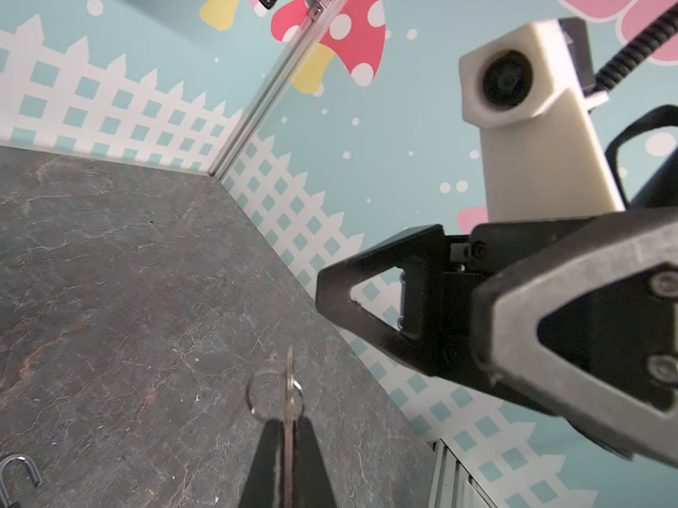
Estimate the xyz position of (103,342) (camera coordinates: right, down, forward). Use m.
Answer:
(-0.247, 0.087, 0.335)

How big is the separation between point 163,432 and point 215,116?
602 mm

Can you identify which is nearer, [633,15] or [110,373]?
[110,373]

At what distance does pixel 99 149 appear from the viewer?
0.555m

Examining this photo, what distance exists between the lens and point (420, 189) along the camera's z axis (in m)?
0.693

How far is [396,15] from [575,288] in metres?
0.733

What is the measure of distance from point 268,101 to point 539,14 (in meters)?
0.508

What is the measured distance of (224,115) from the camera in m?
0.737

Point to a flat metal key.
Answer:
(289, 376)

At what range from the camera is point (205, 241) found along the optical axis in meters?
0.591

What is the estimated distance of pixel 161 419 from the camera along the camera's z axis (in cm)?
33.2

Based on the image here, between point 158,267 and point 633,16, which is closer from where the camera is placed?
point 158,267

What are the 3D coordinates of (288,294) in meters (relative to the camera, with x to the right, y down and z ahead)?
(-0.101, 0.072, 0.677)

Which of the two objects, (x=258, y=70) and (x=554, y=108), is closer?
(x=554, y=108)

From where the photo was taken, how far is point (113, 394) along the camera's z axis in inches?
12.21

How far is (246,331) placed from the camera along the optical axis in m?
0.514

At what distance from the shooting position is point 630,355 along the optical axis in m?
0.115

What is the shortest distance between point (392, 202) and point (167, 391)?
0.514 meters
